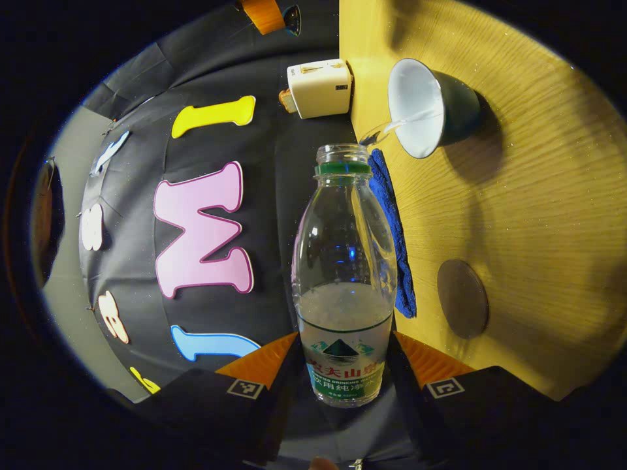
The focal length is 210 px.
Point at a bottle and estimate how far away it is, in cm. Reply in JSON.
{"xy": [343, 276], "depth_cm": 9.6}
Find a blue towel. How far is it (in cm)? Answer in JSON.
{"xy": [381, 181], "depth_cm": 33.5}
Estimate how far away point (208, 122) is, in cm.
47.7
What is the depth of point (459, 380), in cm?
6.1
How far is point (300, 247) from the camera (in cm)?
10.3
